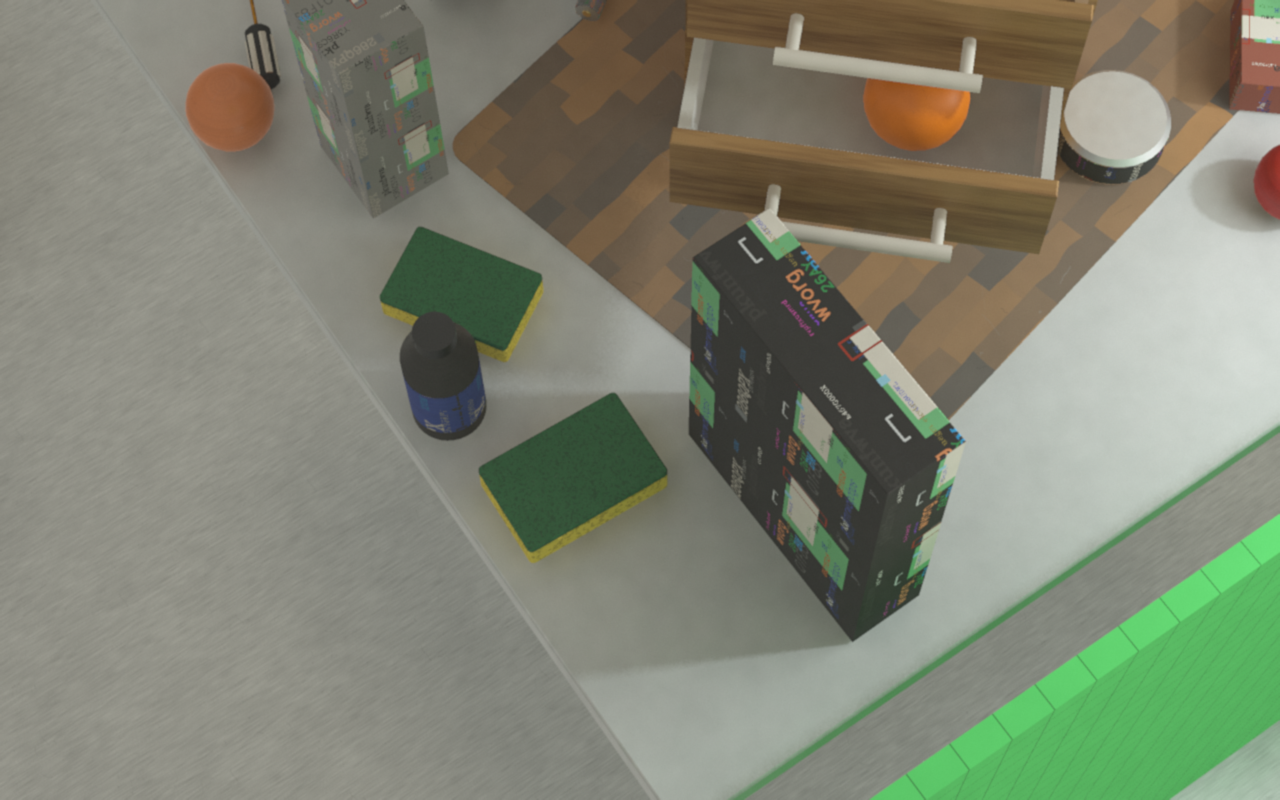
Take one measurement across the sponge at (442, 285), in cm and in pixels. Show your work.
Real size ≈ 10.8 cm
Opposite edges: (395, 266), (528, 320)
Size in the image = √((528 - 395)² + (320 - 266)²) = 144 px
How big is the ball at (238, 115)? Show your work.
Real size ≈ 6.5 cm
Opposite edges: (198, 75), (261, 138)
Size in the image = √((261 - 198)² + (138 - 75)²) = 89 px
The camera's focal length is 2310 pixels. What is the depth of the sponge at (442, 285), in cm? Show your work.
Distance from the camera = focal length × real size / size in the image = 2310 × 10.8 / 144 = 173.2 cm
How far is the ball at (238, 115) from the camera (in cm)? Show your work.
Distance from the camera = focal length × real size / size in the image = 2310 × 6.5 / 89 = 168.7 cm
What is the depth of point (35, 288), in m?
2.713
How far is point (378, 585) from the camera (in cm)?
255.9
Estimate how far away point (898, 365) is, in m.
1.392
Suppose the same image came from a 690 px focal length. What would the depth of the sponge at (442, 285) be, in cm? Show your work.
Distance from the camera = focal length × real size / size in the image = 690 × 10.8 / 144 = 51.8 cm
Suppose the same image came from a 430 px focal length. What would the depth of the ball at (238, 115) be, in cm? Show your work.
Distance from the camera = focal length × real size / size in the image = 430 × 6.5 / 89 = 31.4 cm
